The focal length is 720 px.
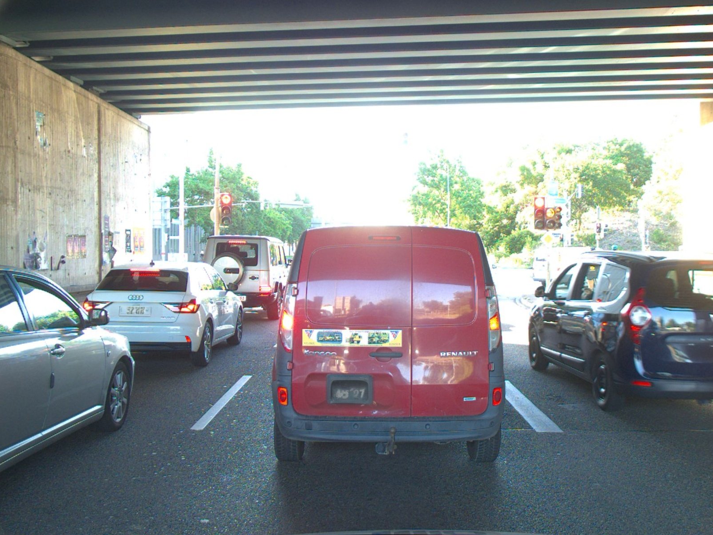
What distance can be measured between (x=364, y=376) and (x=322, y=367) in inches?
11.9

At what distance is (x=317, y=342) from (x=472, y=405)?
1.18m

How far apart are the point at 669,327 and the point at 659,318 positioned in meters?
0.11

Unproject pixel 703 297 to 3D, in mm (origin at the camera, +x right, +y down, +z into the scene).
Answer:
(3206, 266, 6503)

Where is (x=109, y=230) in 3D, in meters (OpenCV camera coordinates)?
(-5.79, -0.82, 17.18)

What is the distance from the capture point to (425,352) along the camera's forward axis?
504 cm

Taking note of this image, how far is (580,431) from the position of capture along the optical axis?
6.42m

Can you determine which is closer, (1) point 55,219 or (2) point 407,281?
(2) point 407,281

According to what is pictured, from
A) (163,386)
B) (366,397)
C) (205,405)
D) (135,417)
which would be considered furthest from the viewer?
(163,386)

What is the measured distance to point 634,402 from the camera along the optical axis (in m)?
6.89

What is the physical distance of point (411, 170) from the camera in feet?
247

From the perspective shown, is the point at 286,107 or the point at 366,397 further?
the point at 286,107

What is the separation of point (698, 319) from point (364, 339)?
3.38 m

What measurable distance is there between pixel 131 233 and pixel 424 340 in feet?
49.2

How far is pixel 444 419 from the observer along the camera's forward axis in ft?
16.4

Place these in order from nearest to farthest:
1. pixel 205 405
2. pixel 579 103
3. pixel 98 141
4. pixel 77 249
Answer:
pixel 205 405 → pixel 77 249 → pixel 98 141 → pixel 579 103

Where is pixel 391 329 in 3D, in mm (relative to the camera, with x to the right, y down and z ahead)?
(252, 419, 5113)

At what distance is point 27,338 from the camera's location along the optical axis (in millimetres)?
4849

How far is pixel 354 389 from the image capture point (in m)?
5.02

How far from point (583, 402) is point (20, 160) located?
1032cm

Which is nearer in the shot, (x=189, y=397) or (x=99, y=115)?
(x=189, y=397)

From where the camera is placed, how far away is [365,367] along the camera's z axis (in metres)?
5.04

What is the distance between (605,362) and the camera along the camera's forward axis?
7548mm
